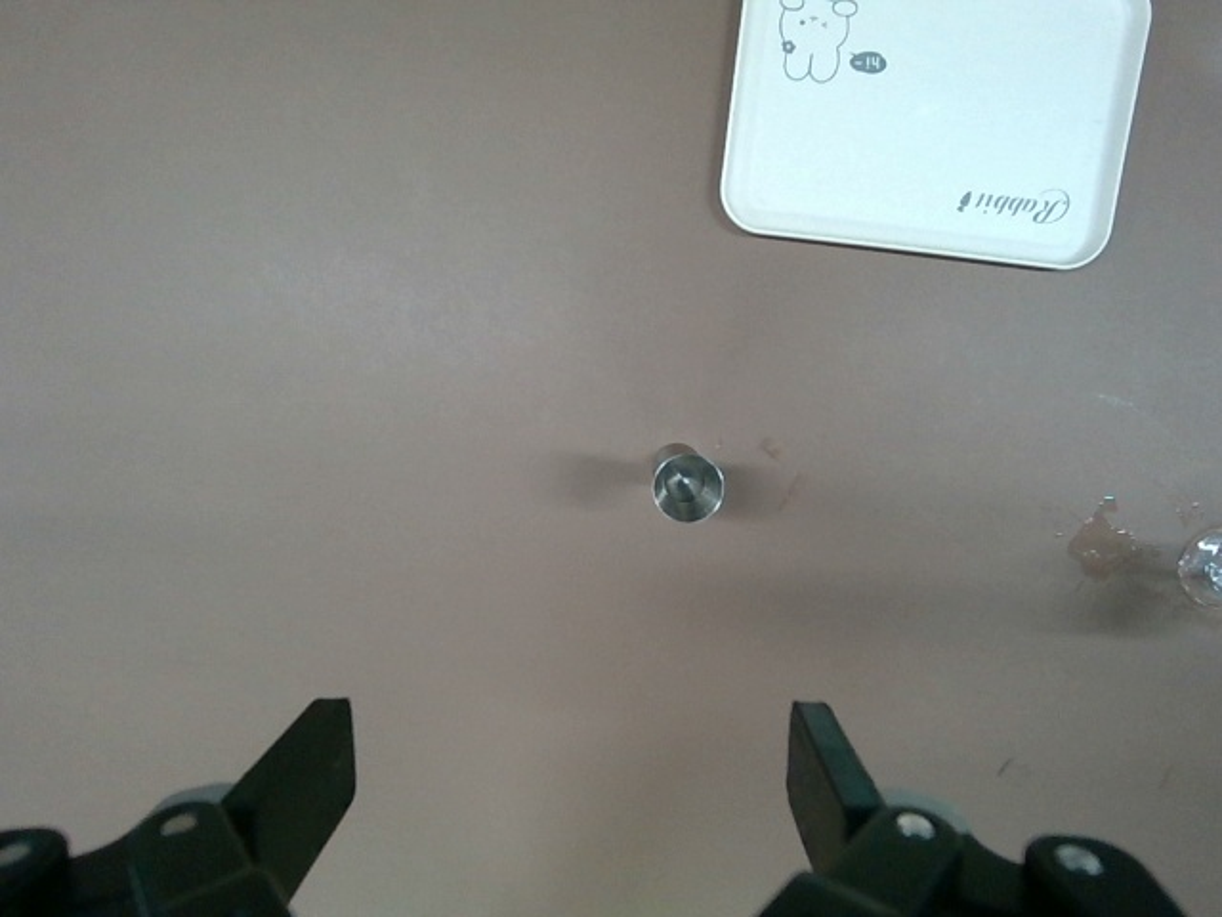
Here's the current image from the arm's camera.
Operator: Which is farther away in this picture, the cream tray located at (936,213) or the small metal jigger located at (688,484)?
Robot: Probably the cream tray.
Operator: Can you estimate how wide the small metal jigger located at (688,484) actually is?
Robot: About 5.0 cm, judging by the image.
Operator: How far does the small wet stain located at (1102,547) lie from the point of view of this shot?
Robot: Estimated at 61.3 cm.
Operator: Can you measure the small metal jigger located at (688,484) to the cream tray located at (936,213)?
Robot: About 30.5 cm, straight-line.
